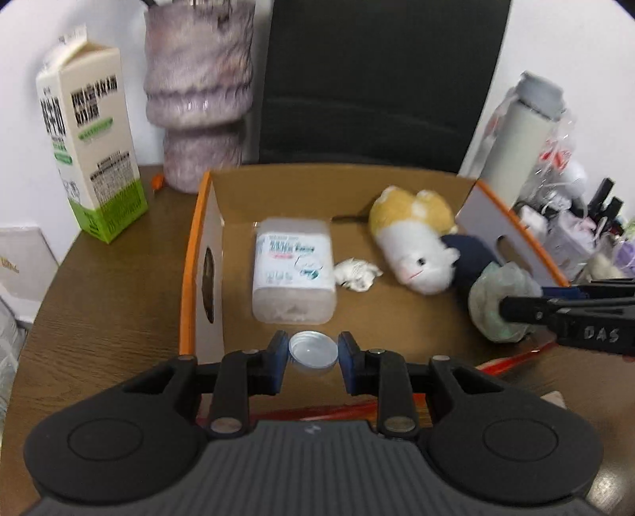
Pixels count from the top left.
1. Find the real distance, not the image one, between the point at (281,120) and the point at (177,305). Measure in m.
0.214 meters.
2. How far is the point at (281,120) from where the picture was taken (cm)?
29.0 centimeters.
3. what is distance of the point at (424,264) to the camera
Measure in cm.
24.5 centimeters.
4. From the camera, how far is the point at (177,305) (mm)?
236 millimeters.
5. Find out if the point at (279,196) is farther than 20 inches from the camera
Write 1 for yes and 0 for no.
0
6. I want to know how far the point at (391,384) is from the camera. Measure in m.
0.079 meters.
